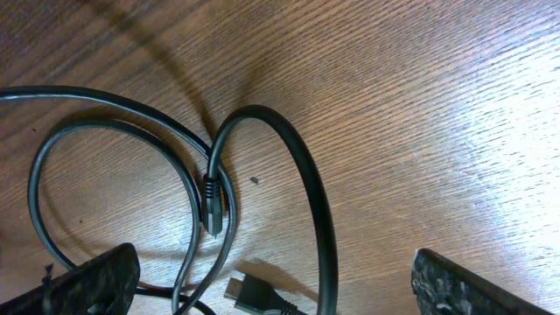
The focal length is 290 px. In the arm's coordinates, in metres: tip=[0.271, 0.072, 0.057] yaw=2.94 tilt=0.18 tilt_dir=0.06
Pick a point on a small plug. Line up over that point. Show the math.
Small plug: pixel (213, 186)
Spot straight below the gripper: (299, 165)
Offset right in the image ≈ -0.047 m
Offset up in the image ≈ -0.015 m
Image right, in the arm's axes = (cos(yaw), sin(yaw)) = (cos(2.94), sin(2.94)) = (-0.980, 0.200)
Image up, in the arm's axes = (-sin(yaw), cos(yaw)) = (-0.200, -0.980)
Move = offset right × image right + offset up × image up = -0.047 × (-0.980, 0.200) + (-0.015) × (-0.200, -0.980) = (0.049, 0.005) m
New position = tip + move = (0.271, 0.072) + (0.049, 0.005) = (0.320, 0.077) m
Distance to move = √(0.049² + 0.005²) = 0.049 m
Already lined up (within 0.02 m)? 0.049 ≥ 0.02, so no
